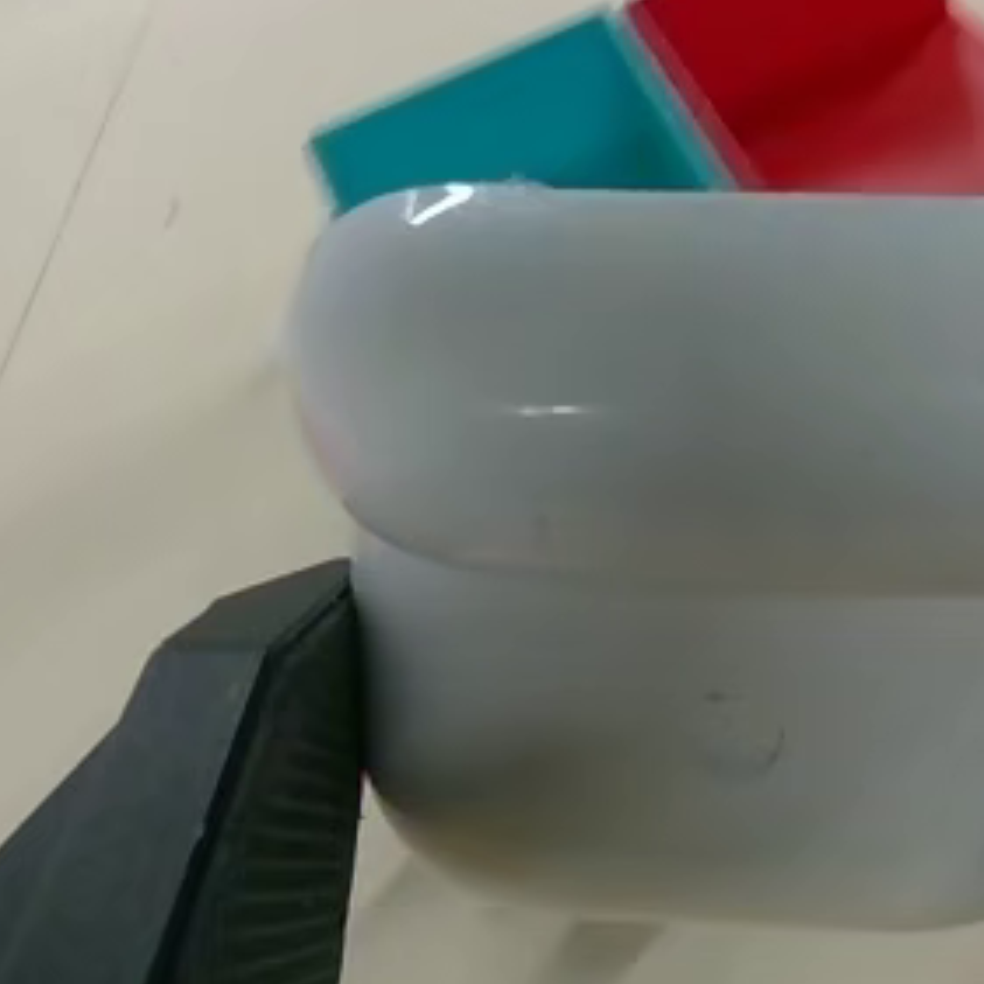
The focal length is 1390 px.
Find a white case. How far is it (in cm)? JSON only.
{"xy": [761, 555], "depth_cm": 8.0}
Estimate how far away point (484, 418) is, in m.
0.08
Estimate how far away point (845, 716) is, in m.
0.09
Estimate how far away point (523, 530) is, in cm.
8.0
